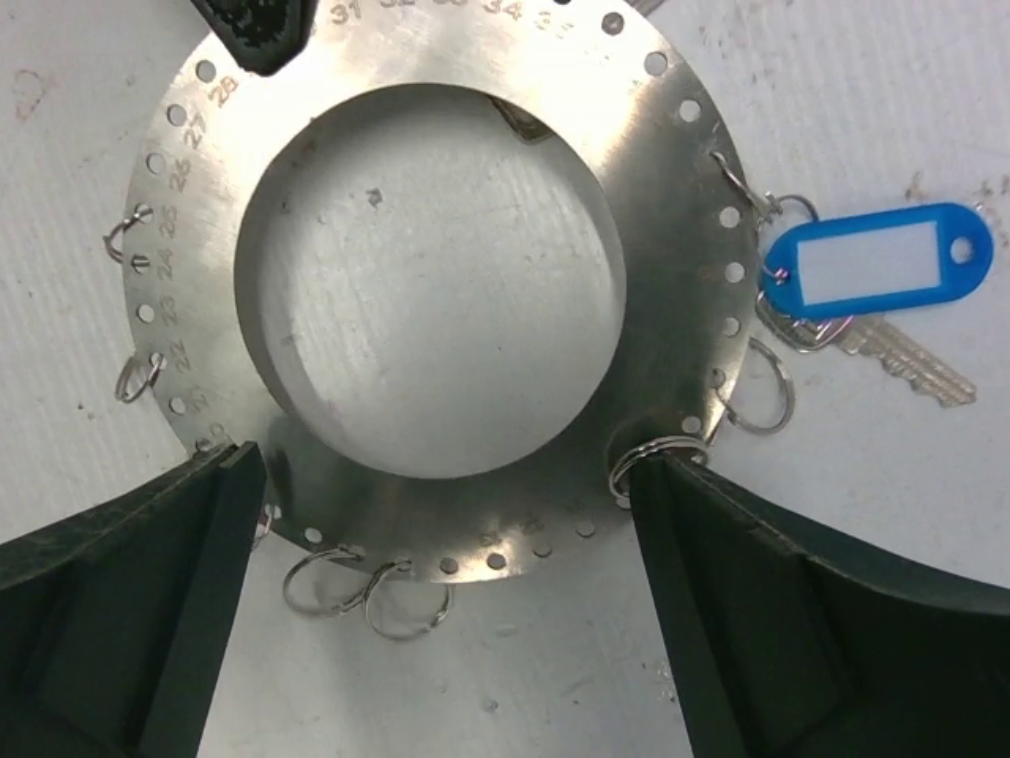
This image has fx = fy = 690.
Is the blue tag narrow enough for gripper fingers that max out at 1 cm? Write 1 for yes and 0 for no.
0
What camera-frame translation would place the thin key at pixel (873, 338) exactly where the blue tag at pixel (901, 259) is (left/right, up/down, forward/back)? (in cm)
0.4 cm right; 1.7 cm up; 0.4 cm back
